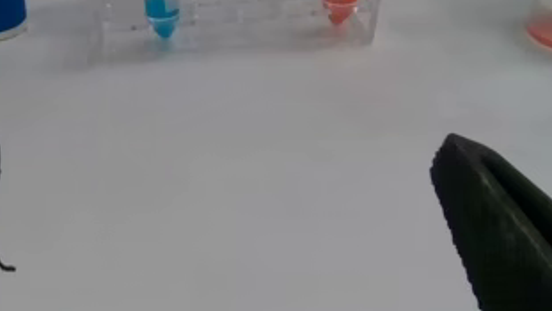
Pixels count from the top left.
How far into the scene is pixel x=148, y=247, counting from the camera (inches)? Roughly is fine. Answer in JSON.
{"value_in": 12}
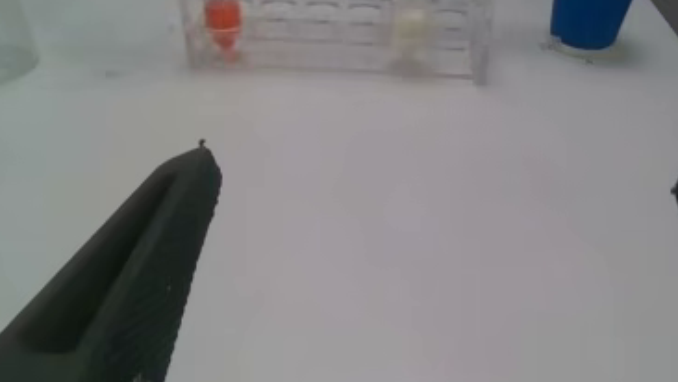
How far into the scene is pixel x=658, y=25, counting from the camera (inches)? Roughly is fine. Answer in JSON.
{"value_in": 22}
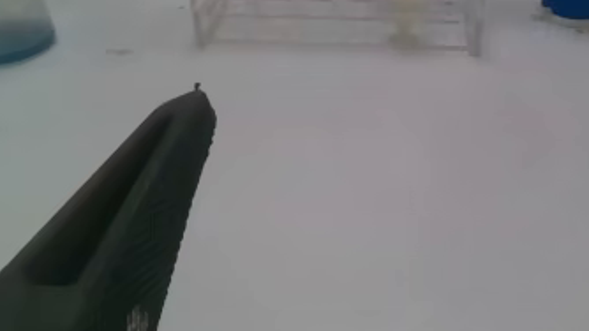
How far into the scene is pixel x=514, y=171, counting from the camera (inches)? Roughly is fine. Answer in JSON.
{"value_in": 14}
